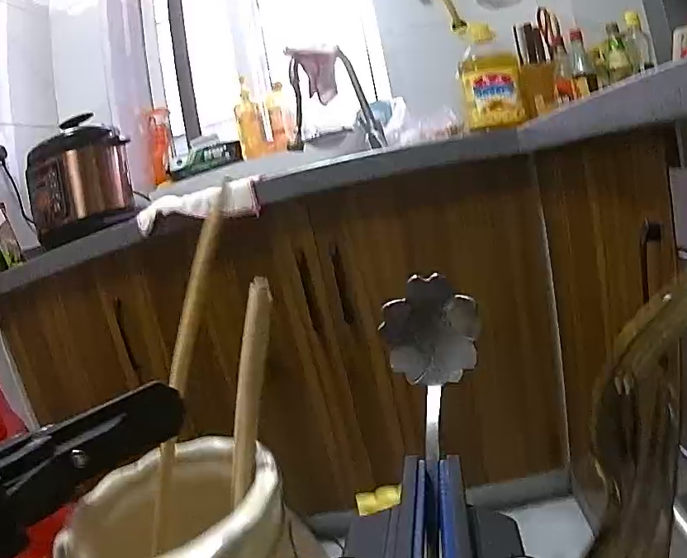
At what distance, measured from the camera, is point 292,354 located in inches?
37.33

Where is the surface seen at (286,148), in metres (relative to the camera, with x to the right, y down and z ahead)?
(-0.172, -0.377, 1.440)

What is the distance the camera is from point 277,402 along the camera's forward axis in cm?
96.9

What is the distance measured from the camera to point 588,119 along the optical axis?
47.8 cm

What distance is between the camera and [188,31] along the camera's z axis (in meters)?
1.53

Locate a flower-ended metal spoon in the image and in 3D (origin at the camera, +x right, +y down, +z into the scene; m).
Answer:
[430, 330], at (0.023, 0.014, 0.134)

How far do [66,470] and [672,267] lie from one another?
477 mm

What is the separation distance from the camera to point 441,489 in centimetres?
10.0

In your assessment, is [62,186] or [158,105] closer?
[62,186]

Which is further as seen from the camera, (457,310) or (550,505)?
(550,505)

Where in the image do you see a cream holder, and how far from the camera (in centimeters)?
(170, 528), 16.4 centimeters

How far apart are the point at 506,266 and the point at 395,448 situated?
41.8cm

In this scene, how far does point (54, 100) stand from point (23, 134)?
0.682 ft

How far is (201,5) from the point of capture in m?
1.51

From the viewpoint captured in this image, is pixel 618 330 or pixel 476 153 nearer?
pixel 618 330

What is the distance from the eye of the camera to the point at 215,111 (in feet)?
5.09

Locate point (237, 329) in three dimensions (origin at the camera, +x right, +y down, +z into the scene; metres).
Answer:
(-0.203, 0.092, 0.951)

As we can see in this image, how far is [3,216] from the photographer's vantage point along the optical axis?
3.425 ft

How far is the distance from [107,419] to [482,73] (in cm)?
122.6
